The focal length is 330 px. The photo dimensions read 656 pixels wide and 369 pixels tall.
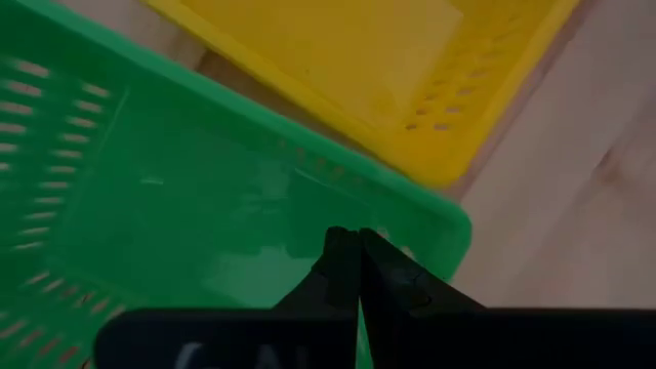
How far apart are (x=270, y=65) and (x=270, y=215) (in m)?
0.072

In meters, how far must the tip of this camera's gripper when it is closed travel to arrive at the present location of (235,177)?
0.067

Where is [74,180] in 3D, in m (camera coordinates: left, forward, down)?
(0.111, 0.142, -0.003)

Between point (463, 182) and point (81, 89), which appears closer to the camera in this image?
point (81, 89)

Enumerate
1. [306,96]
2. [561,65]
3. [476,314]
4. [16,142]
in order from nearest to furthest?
[476,314]
[306,96]
[16,142]
[561,65]

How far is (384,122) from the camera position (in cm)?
14.9

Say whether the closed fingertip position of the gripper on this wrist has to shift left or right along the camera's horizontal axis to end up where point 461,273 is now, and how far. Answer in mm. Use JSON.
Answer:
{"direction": "right", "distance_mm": 54}

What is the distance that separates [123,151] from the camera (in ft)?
0.466

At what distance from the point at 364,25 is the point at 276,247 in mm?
106

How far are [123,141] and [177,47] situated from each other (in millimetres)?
47

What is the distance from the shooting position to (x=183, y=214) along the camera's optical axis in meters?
0.147

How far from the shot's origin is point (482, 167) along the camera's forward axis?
15.7 centimetres

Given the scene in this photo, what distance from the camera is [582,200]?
161 mm

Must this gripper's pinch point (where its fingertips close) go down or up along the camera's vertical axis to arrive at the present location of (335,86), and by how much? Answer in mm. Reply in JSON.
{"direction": "up", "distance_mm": 64}

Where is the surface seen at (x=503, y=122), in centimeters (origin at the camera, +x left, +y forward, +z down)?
(-8.2, 15.6, -3.1)

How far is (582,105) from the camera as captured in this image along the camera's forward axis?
0.512 feet

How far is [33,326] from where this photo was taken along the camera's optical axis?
0.431 ft

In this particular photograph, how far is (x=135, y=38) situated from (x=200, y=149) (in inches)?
2.19

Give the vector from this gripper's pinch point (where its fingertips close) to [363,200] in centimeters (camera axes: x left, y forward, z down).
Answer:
(-0.5, 4.0, -1.3)

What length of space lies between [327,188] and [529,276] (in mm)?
111

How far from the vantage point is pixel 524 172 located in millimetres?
158

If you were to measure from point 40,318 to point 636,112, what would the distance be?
280mm

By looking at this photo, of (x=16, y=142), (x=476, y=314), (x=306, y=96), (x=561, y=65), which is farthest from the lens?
(x=561, y=65)

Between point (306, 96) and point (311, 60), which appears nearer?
point (306, 96)

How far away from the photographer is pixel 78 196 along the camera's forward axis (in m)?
0.144

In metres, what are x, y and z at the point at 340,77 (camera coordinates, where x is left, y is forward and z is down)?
(-0.004, 0.146, -0.049)

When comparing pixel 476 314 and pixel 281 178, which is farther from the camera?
pixel 281 178
